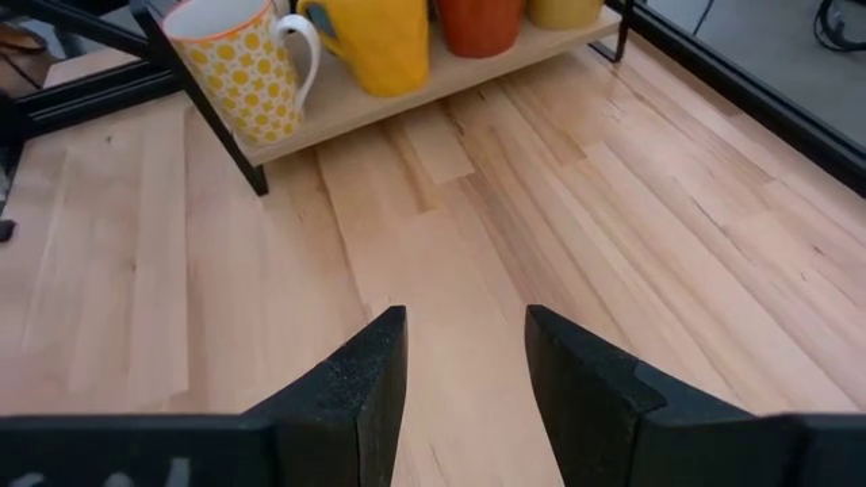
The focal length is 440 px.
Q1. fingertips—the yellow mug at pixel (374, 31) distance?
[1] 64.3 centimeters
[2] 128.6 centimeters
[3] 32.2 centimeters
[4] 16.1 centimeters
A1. 3

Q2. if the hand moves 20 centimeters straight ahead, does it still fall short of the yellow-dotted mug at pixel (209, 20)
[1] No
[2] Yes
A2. 2

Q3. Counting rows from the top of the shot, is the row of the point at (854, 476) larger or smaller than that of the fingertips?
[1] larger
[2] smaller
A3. 1

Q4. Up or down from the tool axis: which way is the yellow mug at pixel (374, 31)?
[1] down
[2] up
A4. 2

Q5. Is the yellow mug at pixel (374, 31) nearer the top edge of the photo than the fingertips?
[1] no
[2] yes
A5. 2

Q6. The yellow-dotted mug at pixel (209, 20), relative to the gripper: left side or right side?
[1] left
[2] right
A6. 1

